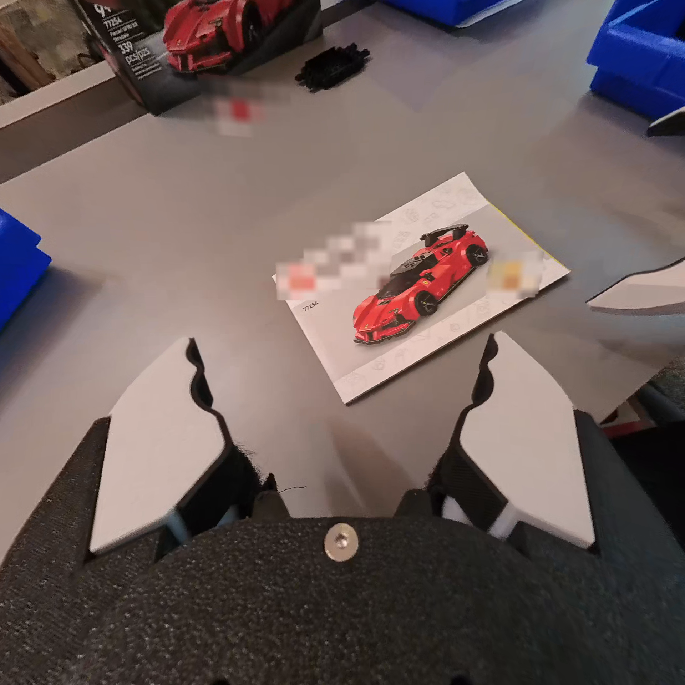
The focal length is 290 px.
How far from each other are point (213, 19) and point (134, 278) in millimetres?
322

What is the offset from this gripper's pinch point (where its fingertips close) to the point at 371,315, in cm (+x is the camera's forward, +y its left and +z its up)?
(7.8, -2.3, 1.2)

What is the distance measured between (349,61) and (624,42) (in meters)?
0.279

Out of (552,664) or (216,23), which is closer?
(552,664)

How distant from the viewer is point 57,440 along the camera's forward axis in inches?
8.34

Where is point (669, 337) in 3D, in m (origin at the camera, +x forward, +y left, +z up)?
(0.194, -0.221, 0.003)

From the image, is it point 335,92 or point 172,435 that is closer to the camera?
point 172,435

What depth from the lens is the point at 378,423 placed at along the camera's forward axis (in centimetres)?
19.3

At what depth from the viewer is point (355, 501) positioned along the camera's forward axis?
0.578ft

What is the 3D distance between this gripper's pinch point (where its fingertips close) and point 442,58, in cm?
41.7

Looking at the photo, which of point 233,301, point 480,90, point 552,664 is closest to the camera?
point 552,664

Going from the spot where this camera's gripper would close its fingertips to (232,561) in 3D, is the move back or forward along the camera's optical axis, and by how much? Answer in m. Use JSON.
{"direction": "back", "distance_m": 0.097}

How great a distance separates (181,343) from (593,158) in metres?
0.370

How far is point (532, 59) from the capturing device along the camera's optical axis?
0.332 meters

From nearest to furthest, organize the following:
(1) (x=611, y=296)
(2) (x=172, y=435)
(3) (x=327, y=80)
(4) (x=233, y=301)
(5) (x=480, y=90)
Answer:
(2) (x=172, y=435) → (1) (x=611, y=296) → (4) (x=233, y=301) → (5) (x=480, y=90) → (3) (x=327, y=80)

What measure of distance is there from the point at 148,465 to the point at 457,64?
0.490 m

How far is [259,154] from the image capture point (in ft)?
1.040

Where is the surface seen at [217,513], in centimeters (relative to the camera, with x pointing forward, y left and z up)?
(7.0, 3.0, -4.1)

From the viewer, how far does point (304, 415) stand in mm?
200

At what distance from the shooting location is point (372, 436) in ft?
0.624

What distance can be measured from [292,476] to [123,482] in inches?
5.31

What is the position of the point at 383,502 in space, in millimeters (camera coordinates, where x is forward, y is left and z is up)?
(174, -25, -97)

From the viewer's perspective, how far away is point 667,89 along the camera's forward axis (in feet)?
0.800

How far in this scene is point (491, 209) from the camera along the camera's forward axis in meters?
0.250

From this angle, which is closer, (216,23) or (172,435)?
(172,435)

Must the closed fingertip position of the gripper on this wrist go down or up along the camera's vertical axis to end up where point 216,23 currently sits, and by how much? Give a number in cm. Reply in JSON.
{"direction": "up", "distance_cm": 36.2}
